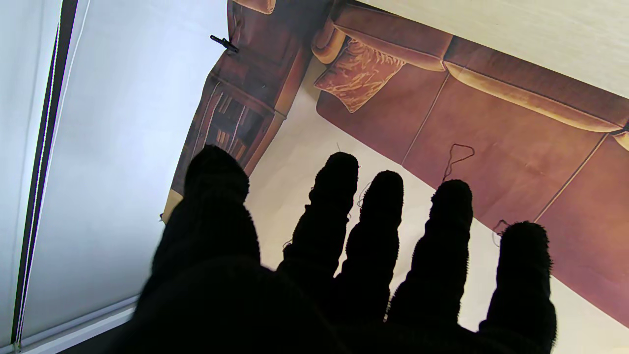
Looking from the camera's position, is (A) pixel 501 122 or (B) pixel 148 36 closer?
(A) pixel 501 122

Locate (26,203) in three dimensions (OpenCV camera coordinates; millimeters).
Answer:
(-1171, 101, 1043)

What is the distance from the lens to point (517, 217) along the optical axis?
580mm

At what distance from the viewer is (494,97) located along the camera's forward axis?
0.619m

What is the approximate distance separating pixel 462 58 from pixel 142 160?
1330 mm

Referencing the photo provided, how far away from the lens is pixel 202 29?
3.404 feet

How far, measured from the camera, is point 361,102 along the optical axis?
2.768 ft

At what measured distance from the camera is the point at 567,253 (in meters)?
0.524

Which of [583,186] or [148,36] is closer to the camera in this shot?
[583,186]

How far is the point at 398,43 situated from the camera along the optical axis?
2.499ft

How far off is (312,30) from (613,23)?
790 millimetres

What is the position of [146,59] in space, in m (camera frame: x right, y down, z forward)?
(-0.655, -0.441, 0.991)

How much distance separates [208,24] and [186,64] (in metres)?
0.176

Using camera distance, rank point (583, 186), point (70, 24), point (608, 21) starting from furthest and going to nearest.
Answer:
point (70, 24) → point (583, 186) → point (608, 21)

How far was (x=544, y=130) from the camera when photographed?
557 millimetres

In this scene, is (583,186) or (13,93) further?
(13,93)

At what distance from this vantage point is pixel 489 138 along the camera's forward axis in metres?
0.622

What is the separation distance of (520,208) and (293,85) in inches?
30.21

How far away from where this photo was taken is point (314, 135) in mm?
936

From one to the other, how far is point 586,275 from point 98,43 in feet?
4.750

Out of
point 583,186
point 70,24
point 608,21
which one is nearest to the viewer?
point 608,21

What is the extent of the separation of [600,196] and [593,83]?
0.724 feet

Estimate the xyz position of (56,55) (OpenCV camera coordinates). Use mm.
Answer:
(-829, -381, 821)
